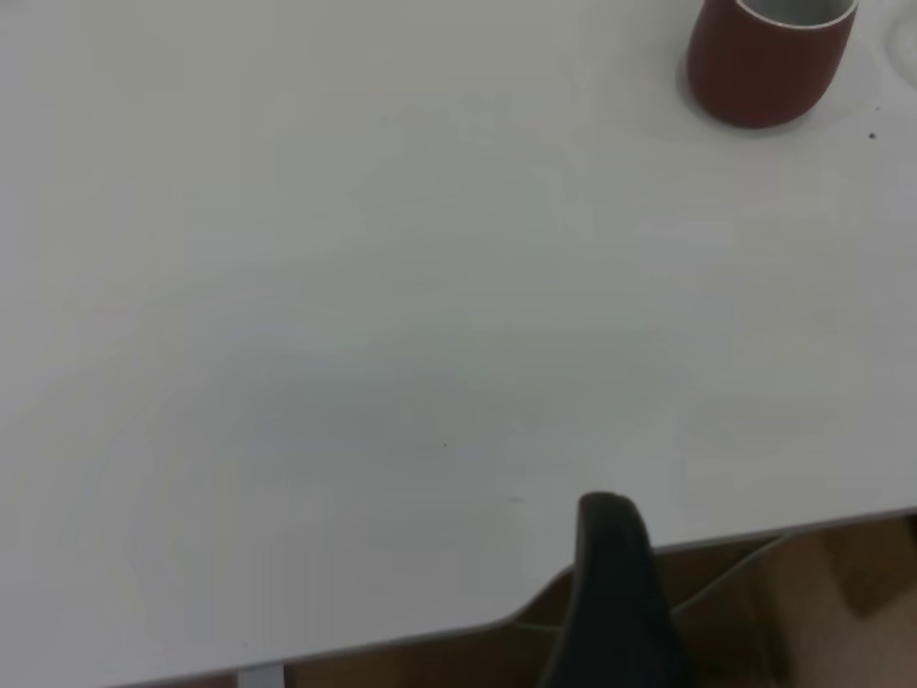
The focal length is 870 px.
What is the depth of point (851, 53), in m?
0.599
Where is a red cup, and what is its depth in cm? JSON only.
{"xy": [762, 56], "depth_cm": 51.0}
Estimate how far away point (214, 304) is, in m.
0.508
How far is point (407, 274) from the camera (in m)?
0.520
